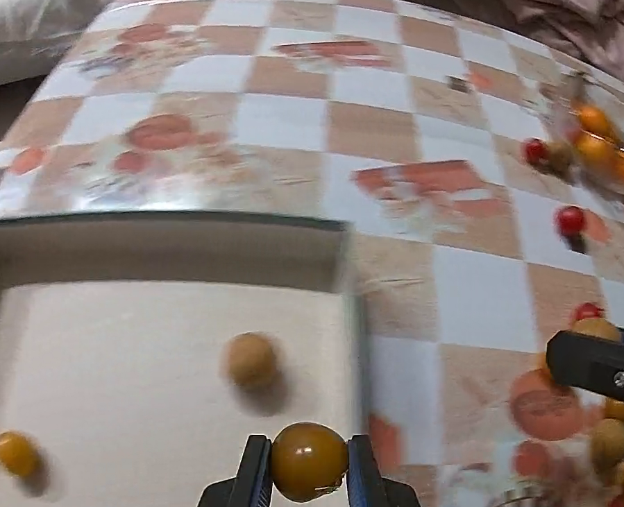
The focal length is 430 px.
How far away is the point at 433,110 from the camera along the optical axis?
0.328 m

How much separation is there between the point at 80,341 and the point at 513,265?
9.98 inches

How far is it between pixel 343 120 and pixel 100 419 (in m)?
0.251

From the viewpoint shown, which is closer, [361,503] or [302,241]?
[361,503]

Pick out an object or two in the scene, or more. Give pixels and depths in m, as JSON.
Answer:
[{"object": "brown longan", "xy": [250, 358], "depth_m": 0.174}, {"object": "yellow cherry tomato", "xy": [309, 462], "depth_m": 0.102}]

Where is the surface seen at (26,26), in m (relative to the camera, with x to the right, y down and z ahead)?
(-0.713, -0.635, 0.814)

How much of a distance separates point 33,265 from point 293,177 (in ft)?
0.549

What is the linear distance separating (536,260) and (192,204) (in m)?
0.219

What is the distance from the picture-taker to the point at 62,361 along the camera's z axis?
184mm

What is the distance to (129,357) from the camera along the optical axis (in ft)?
0.623

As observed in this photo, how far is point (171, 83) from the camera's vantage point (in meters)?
0.319

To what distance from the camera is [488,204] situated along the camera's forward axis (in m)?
0.275

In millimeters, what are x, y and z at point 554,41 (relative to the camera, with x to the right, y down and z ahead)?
(492, -470, 713)

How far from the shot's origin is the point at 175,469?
0.162 metres

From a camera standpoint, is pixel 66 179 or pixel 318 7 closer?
pixel 66 179

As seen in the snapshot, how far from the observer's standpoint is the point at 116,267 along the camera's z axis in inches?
8.57

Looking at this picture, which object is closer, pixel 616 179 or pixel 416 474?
pixel 416 474

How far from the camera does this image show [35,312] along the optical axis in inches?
7.80
